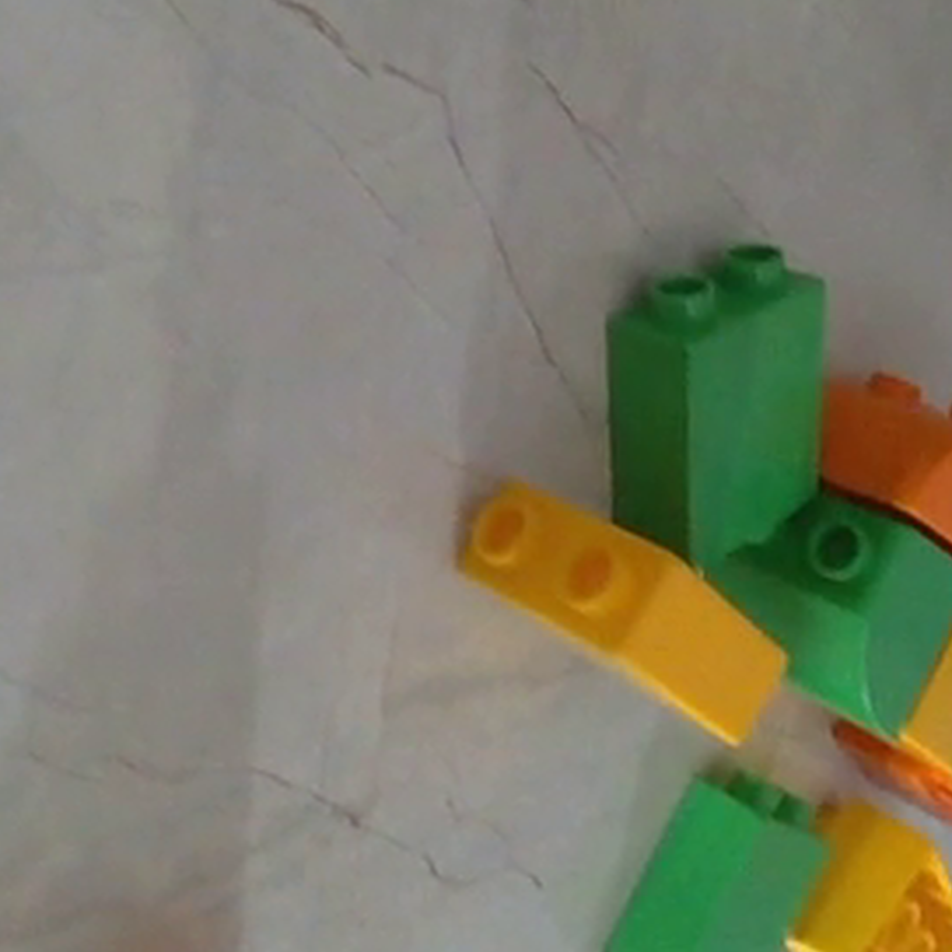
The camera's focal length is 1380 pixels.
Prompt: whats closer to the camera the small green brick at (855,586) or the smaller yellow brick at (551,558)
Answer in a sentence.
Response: In the depth comparison of the small green brick at (855,586) and the smaller yellow brick at (551,558), the closer one is the smaller yellow brick.

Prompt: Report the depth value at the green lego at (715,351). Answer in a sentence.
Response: From the viewpoint of this photo, the green lego at (715,351) is 19.4 cm away.

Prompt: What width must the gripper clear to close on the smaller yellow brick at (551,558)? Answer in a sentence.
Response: The breadth of the smaller yellow brick at (551,558) is about 1.5 cm.

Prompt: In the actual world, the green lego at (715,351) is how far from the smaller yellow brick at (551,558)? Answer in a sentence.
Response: The vector from the green lego at (715,351) to the smaller yellow brick at (551,558) has a length of 3.9 cm.

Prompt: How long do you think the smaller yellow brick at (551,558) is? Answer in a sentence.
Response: The longest side of the smaller yellow brick at (551,558) is approximately 5.0 cm.

